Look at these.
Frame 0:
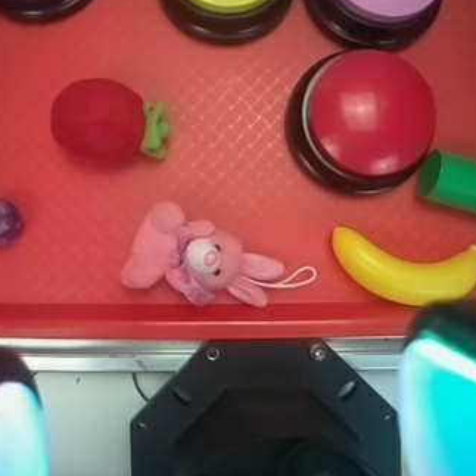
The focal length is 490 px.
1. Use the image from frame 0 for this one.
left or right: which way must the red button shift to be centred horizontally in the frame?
left
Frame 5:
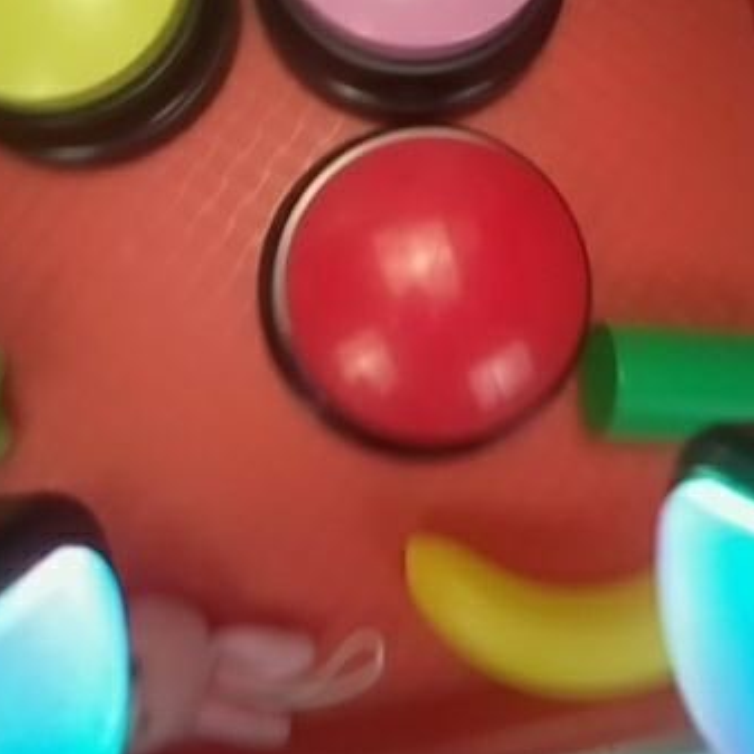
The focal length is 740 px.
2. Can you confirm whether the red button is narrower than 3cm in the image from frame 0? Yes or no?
no
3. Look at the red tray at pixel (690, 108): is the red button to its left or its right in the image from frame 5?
left
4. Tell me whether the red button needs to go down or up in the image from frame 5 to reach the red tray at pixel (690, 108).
up
